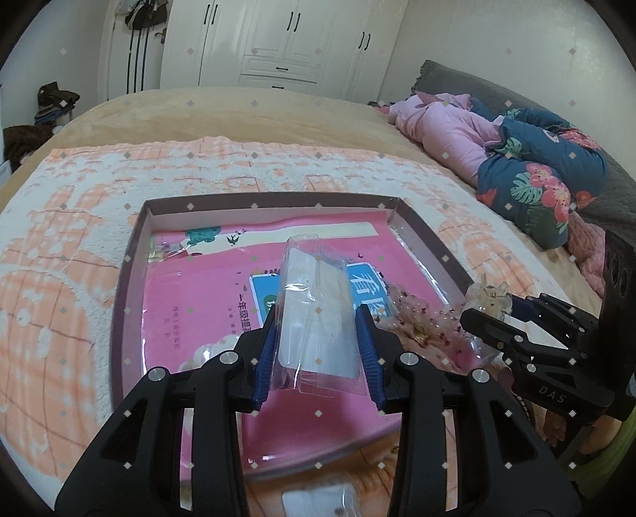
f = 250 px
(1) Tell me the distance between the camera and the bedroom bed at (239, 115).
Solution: 590 mm
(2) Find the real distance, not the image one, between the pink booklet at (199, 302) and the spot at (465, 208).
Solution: 515 mm
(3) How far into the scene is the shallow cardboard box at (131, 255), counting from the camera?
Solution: 149 mm
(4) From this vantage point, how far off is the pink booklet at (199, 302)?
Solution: 172 mm
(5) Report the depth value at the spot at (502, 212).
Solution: 533 mm
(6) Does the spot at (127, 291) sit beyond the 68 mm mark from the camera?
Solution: yes
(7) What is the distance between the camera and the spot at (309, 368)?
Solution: 88 mm
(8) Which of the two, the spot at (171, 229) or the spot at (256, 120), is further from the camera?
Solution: the spot at (256, 120)
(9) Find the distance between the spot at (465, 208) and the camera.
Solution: 453 mm
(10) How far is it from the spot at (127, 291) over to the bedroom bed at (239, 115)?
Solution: 625 mm
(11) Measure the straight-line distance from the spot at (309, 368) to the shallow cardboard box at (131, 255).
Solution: 159 mm
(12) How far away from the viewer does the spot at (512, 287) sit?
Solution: 293 mm
